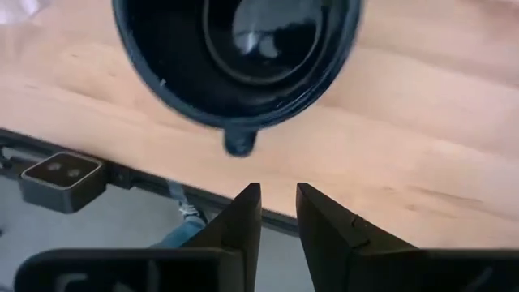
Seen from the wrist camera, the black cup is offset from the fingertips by 0.024 metres to the left.
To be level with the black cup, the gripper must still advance 0.096 metres.
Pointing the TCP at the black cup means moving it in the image up.
